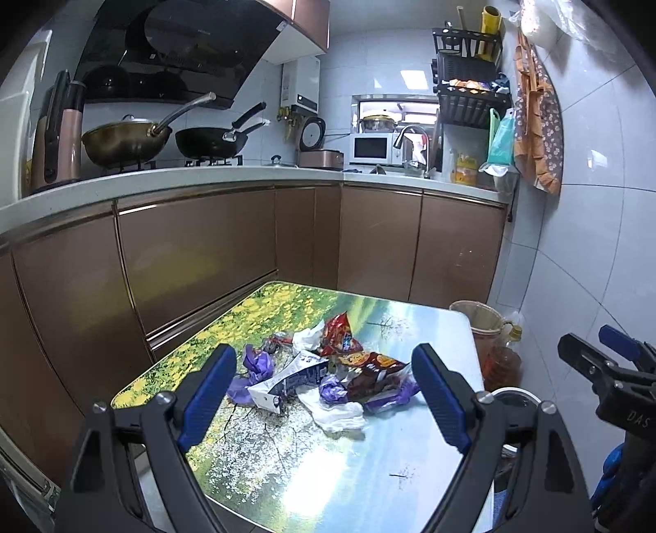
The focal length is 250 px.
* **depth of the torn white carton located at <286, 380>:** 33.5 centimetres
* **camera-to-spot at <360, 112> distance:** 172.5 centimetres
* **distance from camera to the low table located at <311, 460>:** 25.4 centimetres
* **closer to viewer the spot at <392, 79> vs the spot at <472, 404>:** the spot at <472, 404>
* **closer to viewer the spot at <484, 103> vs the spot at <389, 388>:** the spot at <389, 388>
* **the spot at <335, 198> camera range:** 130.1 centimetres
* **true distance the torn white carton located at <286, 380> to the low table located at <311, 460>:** 12.1 centimetres
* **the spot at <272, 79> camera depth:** 131.7 centimetres
